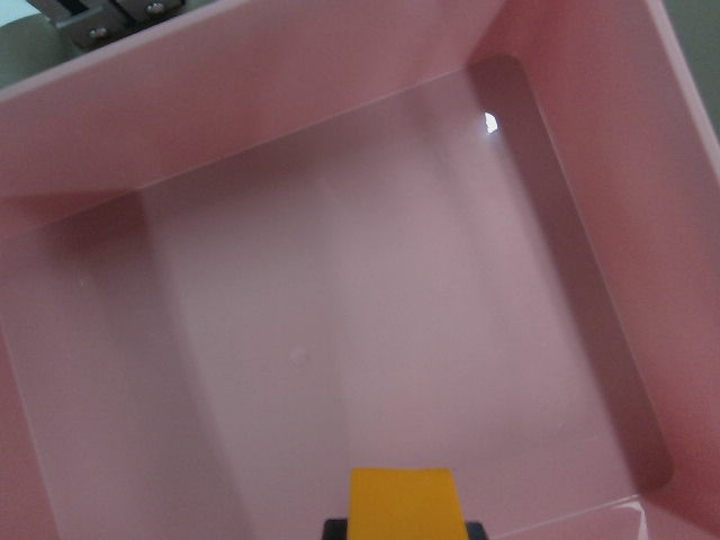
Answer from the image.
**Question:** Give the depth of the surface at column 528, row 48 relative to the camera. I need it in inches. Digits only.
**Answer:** 9.7

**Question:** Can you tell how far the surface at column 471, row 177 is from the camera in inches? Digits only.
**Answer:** 10.1

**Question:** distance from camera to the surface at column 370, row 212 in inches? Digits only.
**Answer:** 10.3

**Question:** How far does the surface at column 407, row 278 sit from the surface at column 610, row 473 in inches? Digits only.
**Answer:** 5.1

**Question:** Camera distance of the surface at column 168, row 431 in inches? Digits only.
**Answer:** 10.4

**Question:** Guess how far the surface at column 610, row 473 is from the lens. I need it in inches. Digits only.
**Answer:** 9.5

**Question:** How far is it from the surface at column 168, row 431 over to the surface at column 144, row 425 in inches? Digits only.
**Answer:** 0.5

